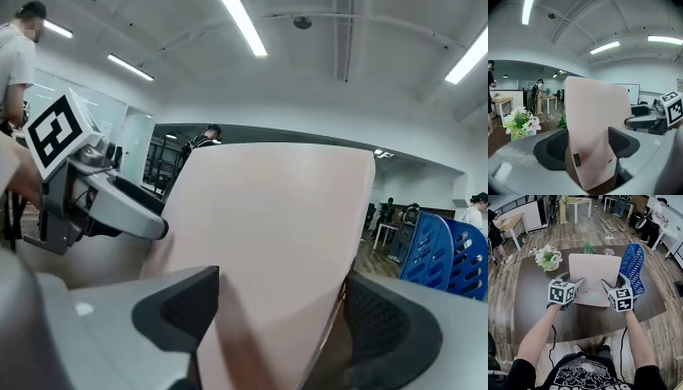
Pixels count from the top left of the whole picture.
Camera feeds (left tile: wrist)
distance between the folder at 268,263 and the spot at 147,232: 12.2 centimetres
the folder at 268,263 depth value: 9.3 centimetres
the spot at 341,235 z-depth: 7.4 centimetres
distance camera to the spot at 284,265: 8.6 centimetres
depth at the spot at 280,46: 220.7 centimetres
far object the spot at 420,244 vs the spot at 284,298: the spot at 420,244
